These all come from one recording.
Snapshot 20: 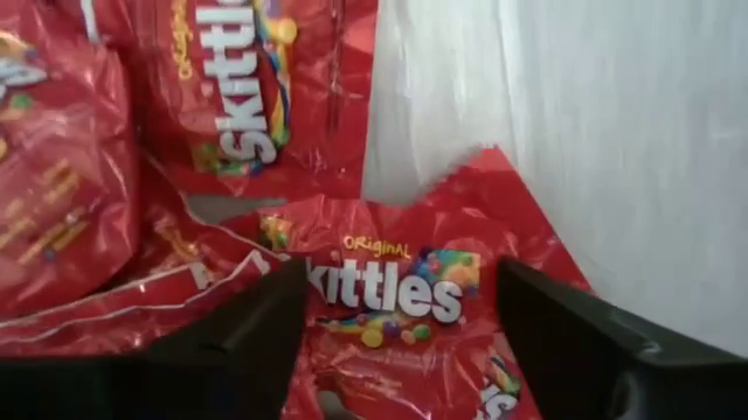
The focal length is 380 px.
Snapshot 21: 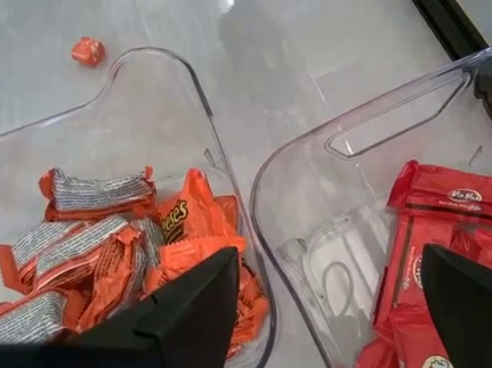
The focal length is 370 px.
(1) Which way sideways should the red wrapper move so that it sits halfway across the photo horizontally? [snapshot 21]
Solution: left
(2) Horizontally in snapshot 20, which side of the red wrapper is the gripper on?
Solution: right
